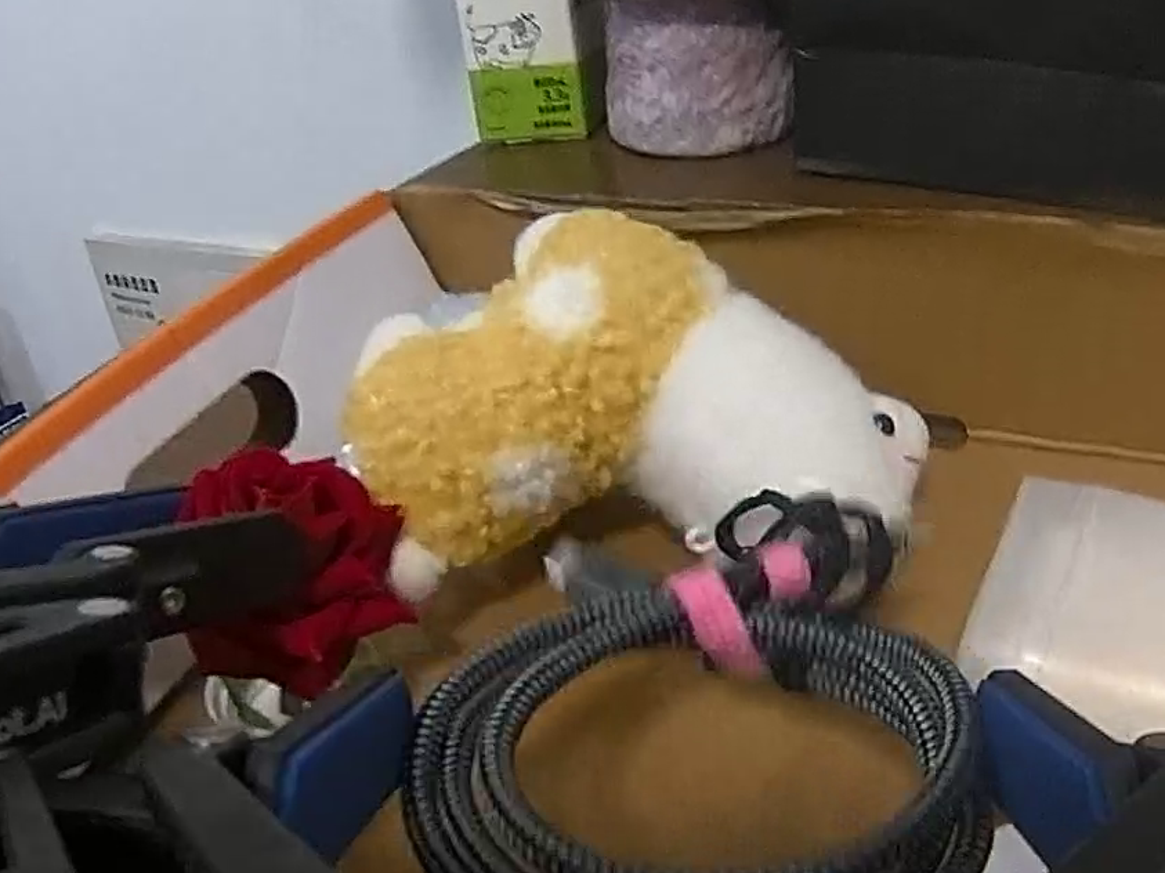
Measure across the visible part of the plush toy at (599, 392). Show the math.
Physical size ≈ 11.9 cm
Edge pixels: (343, 426), (842, 361)
Size in the image = √((842 - 343)² + (426 - 361)²) = 503 px
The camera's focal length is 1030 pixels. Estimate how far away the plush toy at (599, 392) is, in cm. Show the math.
Distance = focal length × physical size / size in the image = 1030 × 11.9 / 503 = 24.4 cm
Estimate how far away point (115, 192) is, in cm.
105.0
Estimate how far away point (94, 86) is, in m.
0.973
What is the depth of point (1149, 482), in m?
0.274
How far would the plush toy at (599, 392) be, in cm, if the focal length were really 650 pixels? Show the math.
Distance = focal length × physical size / size in the image = 650 × 11.9 / 503 = 15.4 cm
